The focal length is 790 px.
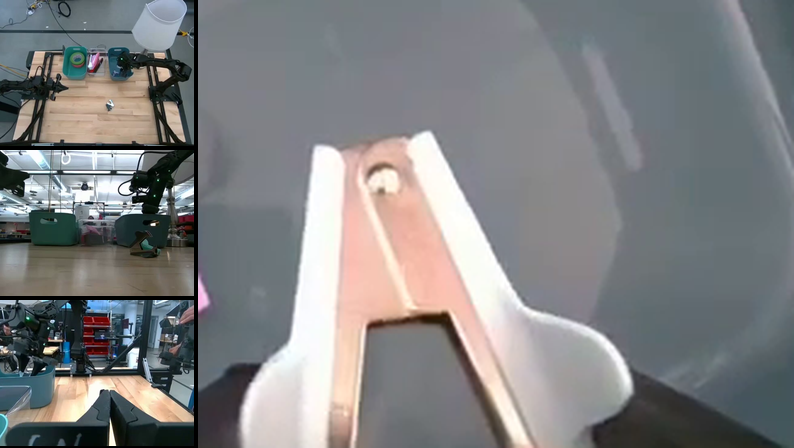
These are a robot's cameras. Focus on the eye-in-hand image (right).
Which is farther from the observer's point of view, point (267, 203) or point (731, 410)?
point (731, 410)

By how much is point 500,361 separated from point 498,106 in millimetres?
119

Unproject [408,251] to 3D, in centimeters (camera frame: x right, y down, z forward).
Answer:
(-1.1, 0.4, 9.8)

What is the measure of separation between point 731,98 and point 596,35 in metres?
0.044

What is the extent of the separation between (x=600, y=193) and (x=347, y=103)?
7.1 centimetres

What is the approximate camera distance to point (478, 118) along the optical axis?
0.663 feet

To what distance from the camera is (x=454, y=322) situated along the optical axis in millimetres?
96

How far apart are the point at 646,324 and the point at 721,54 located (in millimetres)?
77

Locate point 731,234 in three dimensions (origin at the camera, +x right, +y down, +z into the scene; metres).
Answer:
(0.063, 0.003, 0.232)

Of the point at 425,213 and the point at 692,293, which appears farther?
the point at 692,293

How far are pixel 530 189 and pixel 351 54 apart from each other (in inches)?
2.21

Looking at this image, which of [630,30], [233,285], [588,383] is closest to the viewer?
[588,383]

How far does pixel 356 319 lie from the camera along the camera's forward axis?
0.094 metres

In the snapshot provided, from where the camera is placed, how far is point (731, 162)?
0.233 metres

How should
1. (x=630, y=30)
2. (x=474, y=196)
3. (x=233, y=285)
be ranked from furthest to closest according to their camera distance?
(x=630, y=30), (x=474, y=196), (x=233, y=285)

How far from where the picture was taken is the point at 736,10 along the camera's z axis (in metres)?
0.234

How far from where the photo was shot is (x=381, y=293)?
0.313ft

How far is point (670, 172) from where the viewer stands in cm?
22.5

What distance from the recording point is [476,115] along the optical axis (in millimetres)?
202

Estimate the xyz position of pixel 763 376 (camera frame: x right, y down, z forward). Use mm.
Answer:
(71, 42, 228)

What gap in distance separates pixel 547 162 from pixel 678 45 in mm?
51

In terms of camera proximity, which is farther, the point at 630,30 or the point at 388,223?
the point at 630,30

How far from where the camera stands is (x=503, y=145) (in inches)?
8.05
